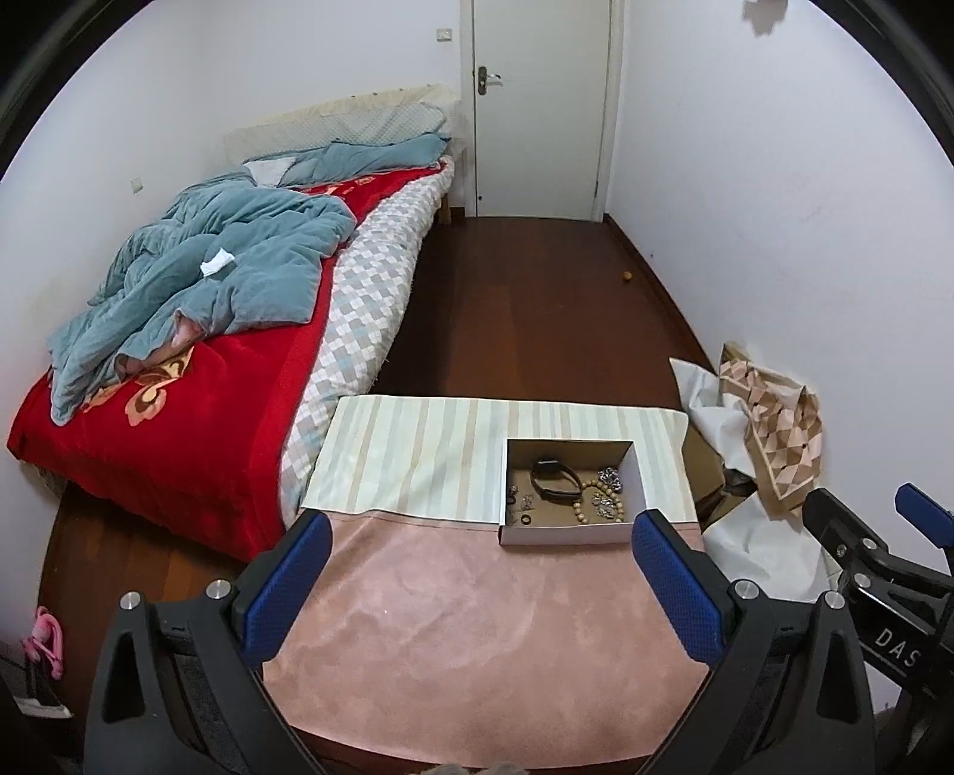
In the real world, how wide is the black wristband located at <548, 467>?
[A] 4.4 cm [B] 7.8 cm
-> [B] 7.8 cm
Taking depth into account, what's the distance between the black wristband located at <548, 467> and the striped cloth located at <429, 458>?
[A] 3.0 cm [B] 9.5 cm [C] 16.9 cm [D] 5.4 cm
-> [C] 16.9 cm
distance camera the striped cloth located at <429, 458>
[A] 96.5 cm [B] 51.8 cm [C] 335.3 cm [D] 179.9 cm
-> [B] 51.8 cm
